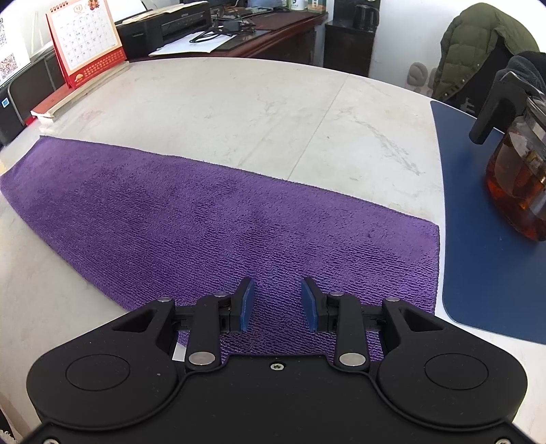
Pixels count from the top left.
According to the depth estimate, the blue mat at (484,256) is 0.179 m from the camera.
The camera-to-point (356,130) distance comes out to 0.283 m.
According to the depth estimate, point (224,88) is 0.359 m from the camera.
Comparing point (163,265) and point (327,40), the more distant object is point (327,40).
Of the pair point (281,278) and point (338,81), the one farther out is point (338,81).
